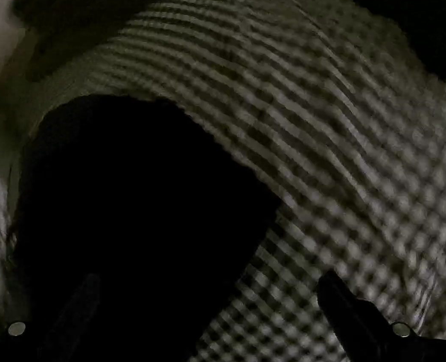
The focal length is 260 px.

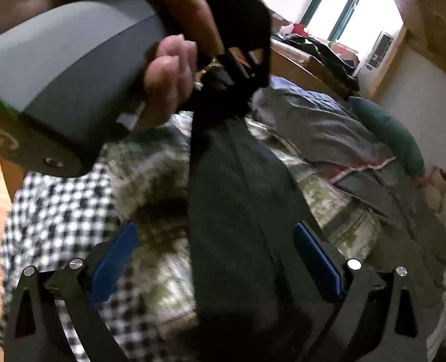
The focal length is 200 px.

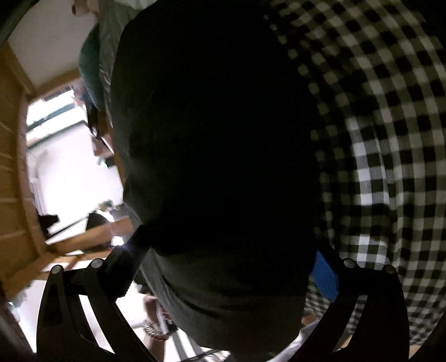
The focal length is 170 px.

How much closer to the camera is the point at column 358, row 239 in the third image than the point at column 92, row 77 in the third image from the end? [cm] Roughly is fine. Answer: 29 centimetres.
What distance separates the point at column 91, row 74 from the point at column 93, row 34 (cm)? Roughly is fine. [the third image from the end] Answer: Approximately 8 centimetres.
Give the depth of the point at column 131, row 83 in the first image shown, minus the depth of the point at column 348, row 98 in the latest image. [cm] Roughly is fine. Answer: 26 centimetres.
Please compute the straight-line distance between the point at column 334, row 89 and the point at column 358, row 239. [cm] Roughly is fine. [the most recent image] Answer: Approximately 11 centimetres.
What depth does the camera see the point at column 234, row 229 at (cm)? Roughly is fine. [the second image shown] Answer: Approximately 17 centimetres.
